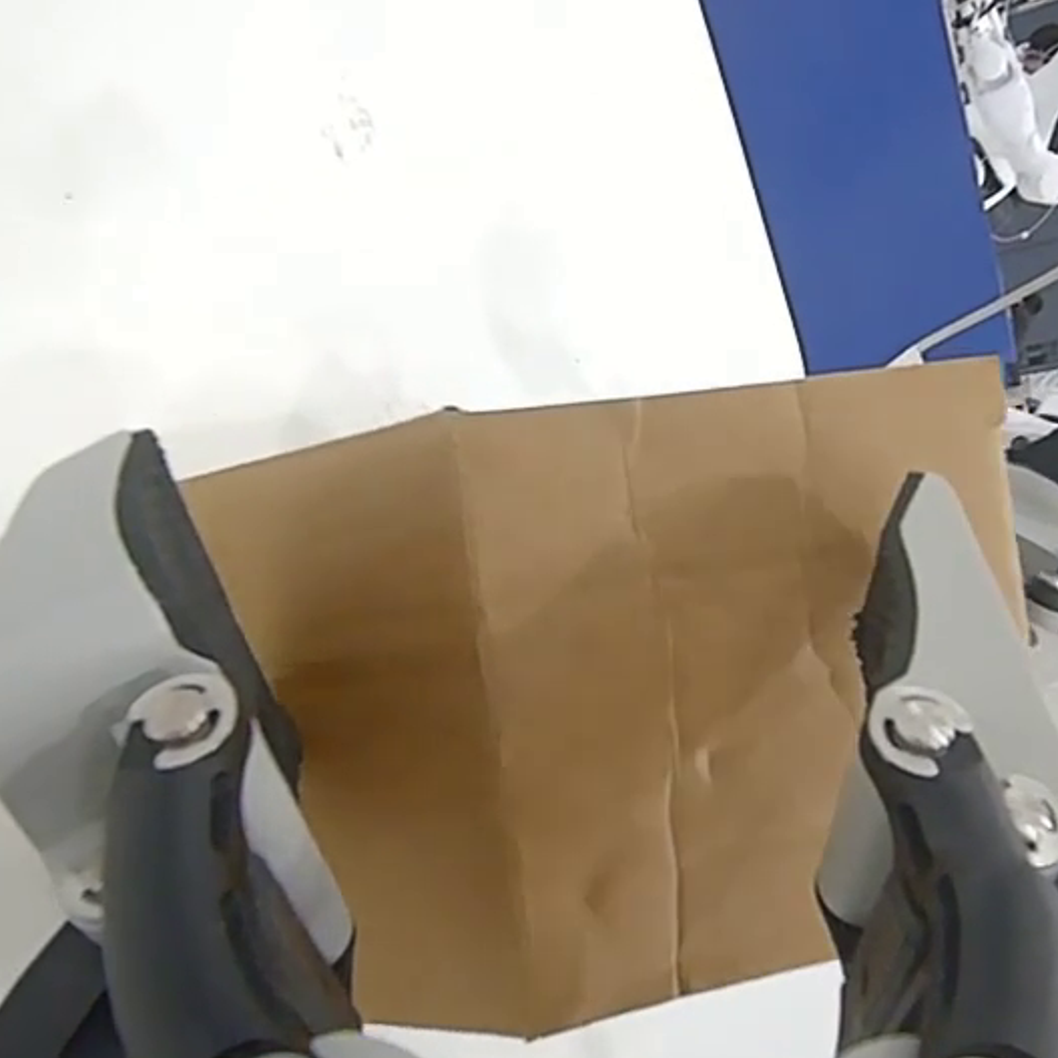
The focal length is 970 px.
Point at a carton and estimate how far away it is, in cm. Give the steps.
Pixel: (587, 723)
Opposite edges: (584, 406), (735, 983)
Size in pixels = sqrt((735 - 584)**2 + (983 - 406)**2) = 596 px
True size ~ 8.4 cm
Distance = focal length * true size / size in pixels = 970 * 8.4 / 596 = 13.7 cm
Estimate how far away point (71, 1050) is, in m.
0.08
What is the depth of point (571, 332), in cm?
35.0
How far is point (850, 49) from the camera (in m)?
1.07
